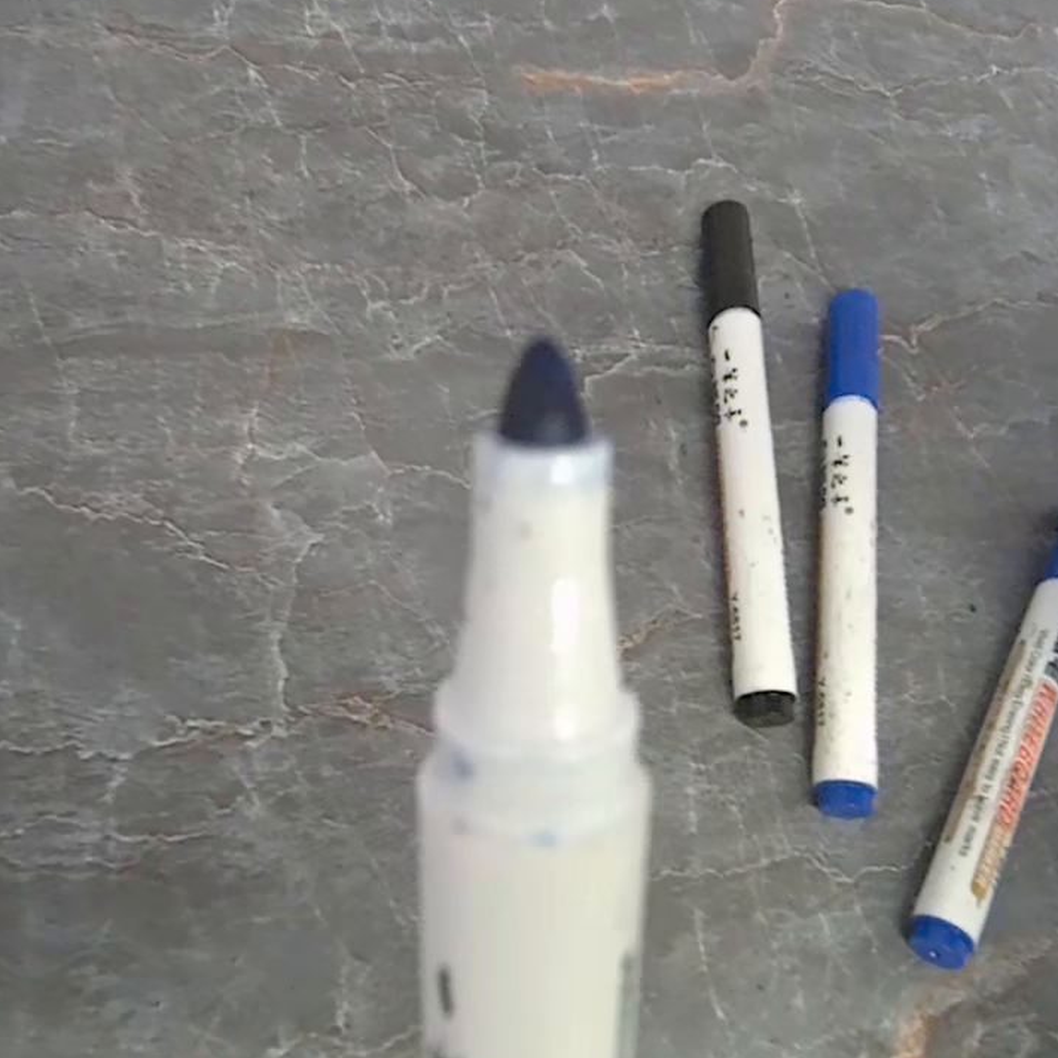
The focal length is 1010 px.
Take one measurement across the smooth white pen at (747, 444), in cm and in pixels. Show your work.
Real size ≈ 13.8 cm
Endpoints: (729, 201), (768, 726)
Size in pixels = √((768 - 729)² + (726 - 201)²) = 526 px
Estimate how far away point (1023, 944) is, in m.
0.243
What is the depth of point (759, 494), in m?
0.249
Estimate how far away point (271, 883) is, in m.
0.205
